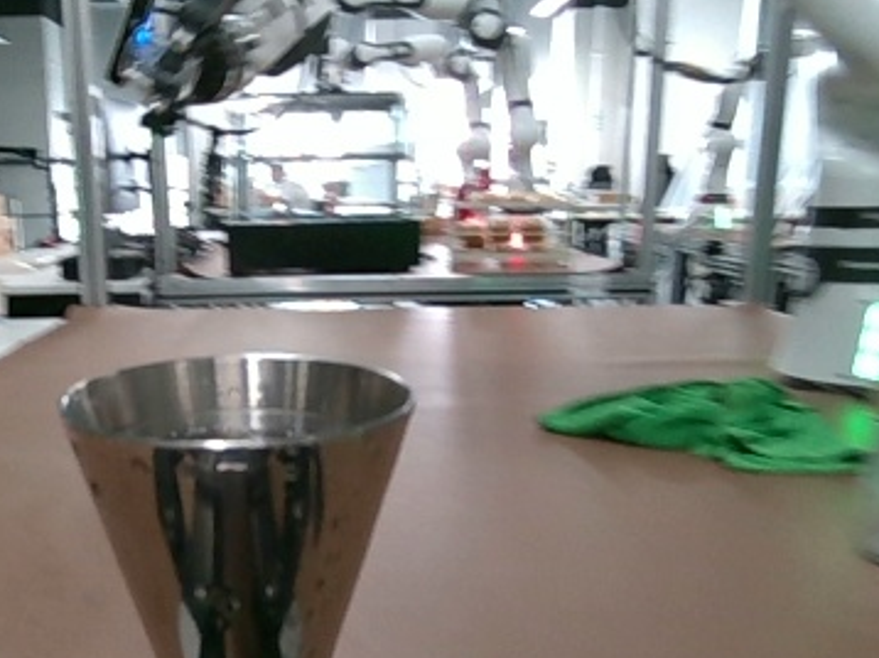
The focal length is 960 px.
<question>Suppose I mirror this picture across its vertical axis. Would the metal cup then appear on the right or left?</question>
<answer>Right.</answer>
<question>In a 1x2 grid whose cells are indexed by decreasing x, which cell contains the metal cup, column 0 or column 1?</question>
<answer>Column 1.</answer>
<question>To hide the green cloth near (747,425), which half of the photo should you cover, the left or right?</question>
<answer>Right.</answer>
